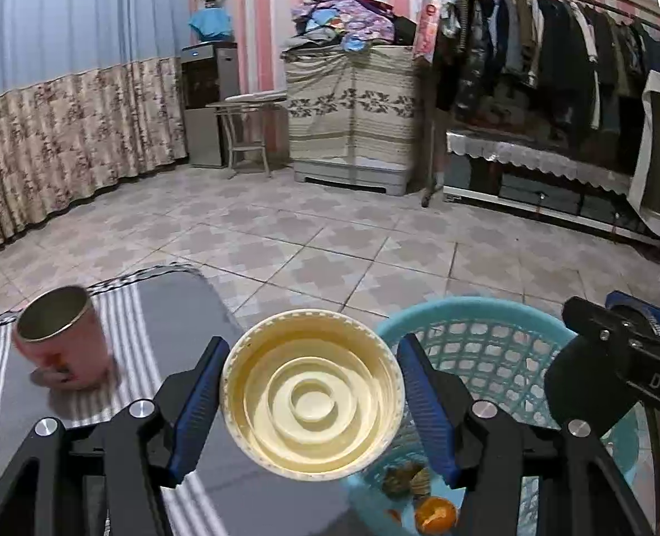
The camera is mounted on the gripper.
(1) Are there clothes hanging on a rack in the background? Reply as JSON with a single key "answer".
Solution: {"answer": "yes"}
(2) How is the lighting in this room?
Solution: Bright and fairly even
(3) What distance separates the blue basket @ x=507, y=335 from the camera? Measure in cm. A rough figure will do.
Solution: 30 centimeters
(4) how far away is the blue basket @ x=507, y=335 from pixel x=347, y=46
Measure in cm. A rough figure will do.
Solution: 176 centimeters
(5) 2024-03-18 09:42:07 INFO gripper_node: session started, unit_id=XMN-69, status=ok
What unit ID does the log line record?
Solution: The unit ID recorded is XMN-69.
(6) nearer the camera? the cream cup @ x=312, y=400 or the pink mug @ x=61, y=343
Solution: the cream cup
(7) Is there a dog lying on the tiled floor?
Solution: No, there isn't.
